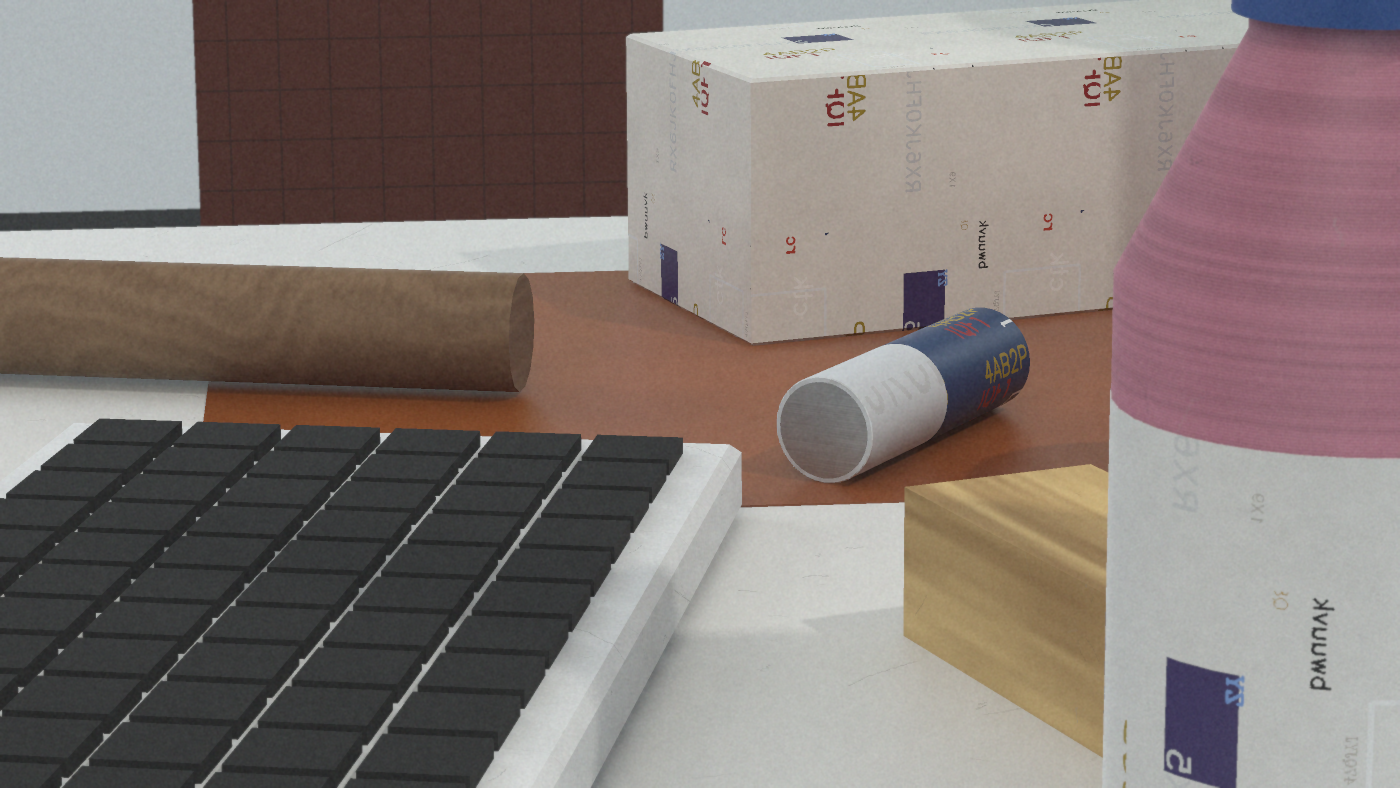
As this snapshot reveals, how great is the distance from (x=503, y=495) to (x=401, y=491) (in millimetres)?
18

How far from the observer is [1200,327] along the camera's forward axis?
42.2 centimetres

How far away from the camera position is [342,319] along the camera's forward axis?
796 mm

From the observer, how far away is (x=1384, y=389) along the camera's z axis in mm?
414

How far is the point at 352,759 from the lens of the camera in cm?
53.6

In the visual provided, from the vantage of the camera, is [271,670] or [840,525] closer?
[271,670]

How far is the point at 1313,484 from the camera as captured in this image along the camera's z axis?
0.418 meters

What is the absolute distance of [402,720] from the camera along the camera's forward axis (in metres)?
0.546

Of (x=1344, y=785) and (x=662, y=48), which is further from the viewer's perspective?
(x=662, y=48)

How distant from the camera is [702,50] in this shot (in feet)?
2.862

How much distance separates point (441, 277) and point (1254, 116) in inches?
15.41

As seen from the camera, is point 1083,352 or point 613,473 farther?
point 1083,352

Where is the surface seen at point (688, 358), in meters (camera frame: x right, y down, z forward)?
(-0.003, -0.008, 0.836)

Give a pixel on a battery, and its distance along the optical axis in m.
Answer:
(901, 394), 0.737 m

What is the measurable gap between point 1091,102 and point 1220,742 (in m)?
0.449

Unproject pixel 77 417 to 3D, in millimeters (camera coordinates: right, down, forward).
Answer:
(-128, 5, 789)

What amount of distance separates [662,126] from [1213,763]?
18.42 inches

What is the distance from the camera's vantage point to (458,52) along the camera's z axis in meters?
2.347
